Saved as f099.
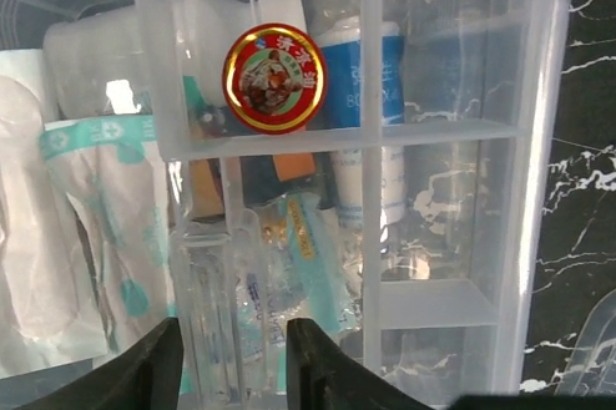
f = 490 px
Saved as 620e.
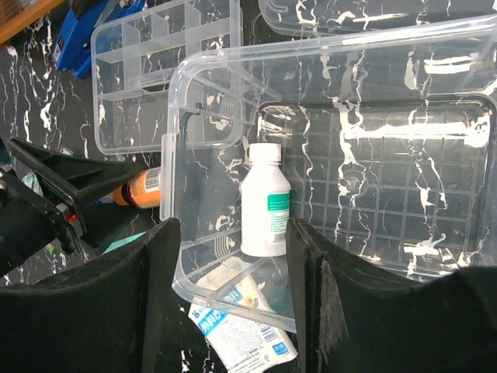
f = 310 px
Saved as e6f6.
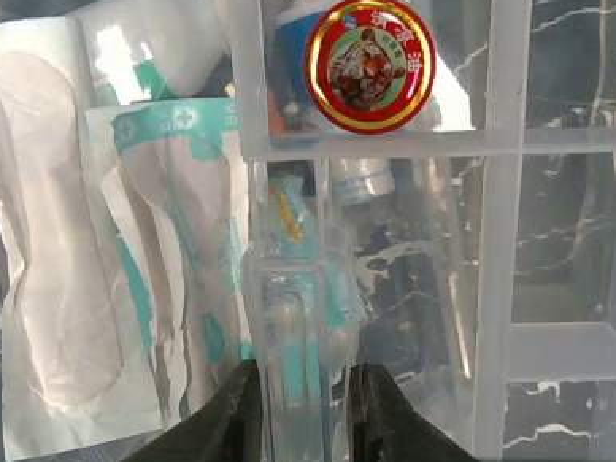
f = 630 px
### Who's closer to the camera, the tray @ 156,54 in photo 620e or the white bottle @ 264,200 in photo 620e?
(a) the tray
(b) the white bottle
b

